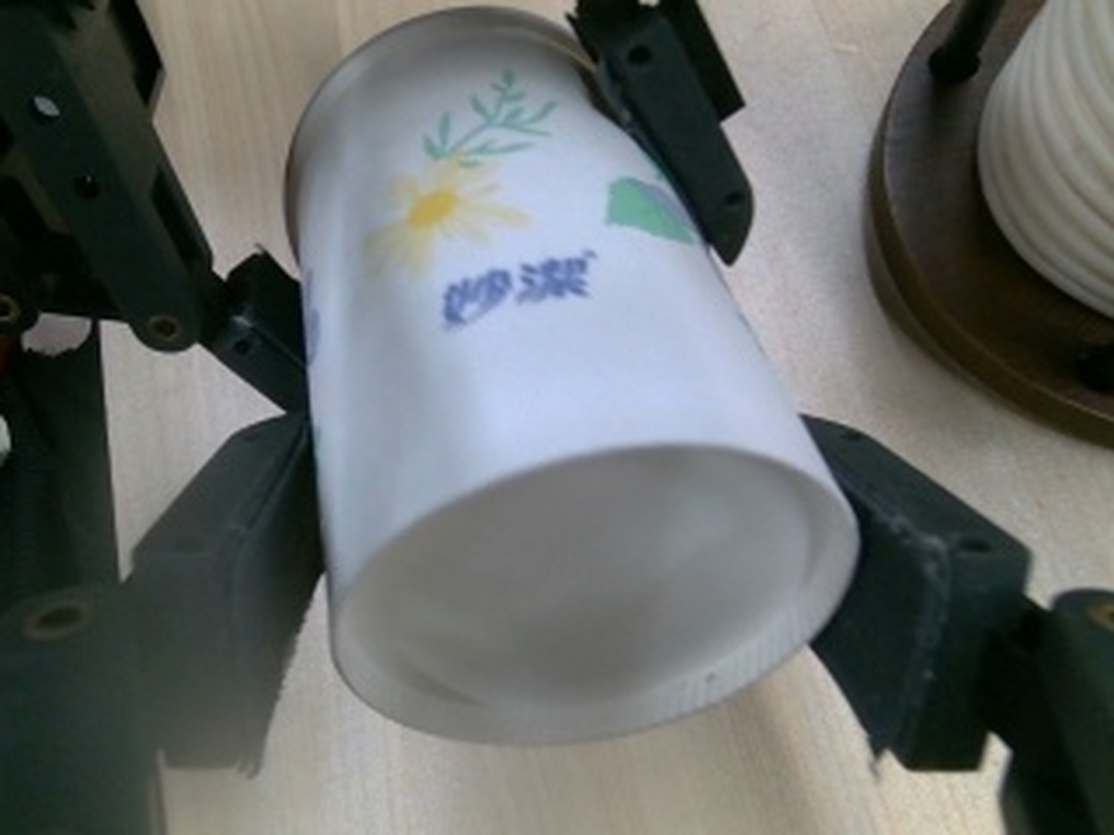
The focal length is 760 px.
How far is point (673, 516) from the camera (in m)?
0.061
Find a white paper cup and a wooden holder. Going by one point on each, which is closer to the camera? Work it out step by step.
White paper cup: at (593, 534), depth ≈ 6.1 cm
Wooden holder: at (959, 287), depth ≈ 13.4 cm
Comparison: 6.1 < 13.4
Closer to the camera: white paper cup
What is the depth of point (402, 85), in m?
0.088
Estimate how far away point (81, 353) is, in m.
0.292
